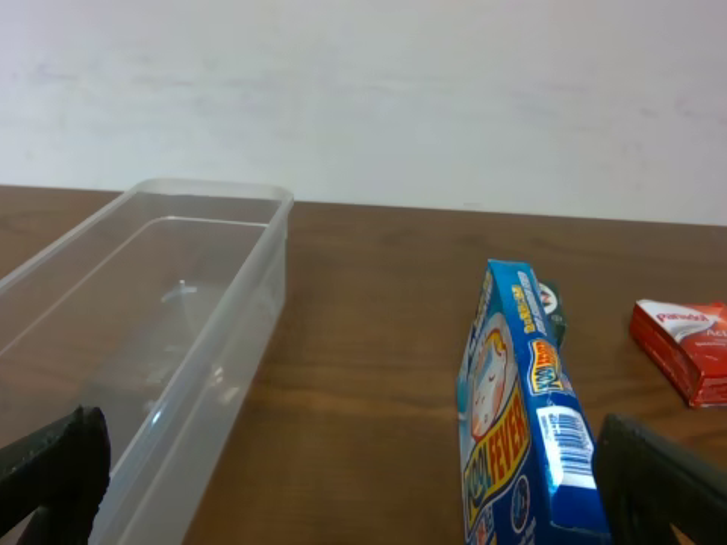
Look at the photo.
Q1. If the two vertical halves of the frame changed places, would the part of the blue box located at (530, 498) be found to the left of the centre line?
A1. yes

Q2. Pushing the container located at (123, 326) from its right side in the image, would it travel toward the edge or the middle of the photo?
A2. the edge

